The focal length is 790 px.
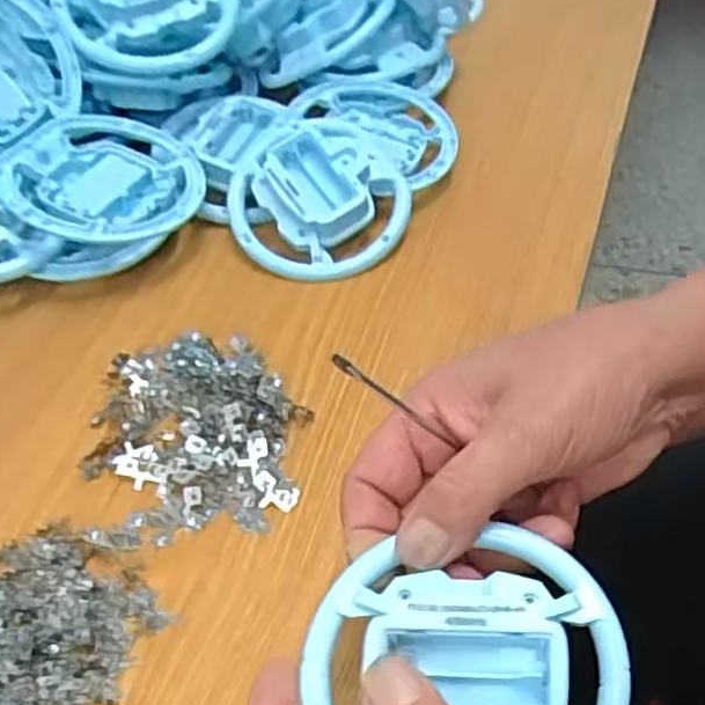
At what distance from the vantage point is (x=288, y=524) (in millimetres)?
361

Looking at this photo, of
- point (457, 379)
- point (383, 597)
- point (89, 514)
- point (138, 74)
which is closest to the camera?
point (383, 597)

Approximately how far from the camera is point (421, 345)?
0.440 m

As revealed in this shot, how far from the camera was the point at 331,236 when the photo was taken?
0.490 m

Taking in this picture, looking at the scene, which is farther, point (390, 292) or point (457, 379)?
point (390, 292)

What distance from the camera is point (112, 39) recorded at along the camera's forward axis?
55.2 centimetres

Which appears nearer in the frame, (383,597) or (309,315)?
(383,597)

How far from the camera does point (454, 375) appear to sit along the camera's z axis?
0.279 m

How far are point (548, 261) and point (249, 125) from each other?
20.9cm

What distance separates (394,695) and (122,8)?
1.537 ft

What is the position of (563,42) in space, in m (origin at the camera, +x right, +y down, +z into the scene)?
(0.169, -0.229, 0.662)

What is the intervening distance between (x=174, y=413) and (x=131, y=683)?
145 mm

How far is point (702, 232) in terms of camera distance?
5.558 feet

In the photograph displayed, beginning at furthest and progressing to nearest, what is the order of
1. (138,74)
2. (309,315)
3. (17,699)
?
(138,74) → (309,315) → (17,699)

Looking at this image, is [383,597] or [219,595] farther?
[219,595]

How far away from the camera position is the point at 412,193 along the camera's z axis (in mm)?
520

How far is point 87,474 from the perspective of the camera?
406mm

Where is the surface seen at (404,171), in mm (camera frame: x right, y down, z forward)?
(37, -104, 529)

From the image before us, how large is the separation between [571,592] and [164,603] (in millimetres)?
180

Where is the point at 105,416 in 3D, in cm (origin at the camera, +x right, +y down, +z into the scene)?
(-12.0, 3.7, 42.4)

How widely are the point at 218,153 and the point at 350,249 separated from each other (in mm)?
103

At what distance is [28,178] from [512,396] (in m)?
0.351

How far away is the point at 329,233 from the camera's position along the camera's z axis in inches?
19.27
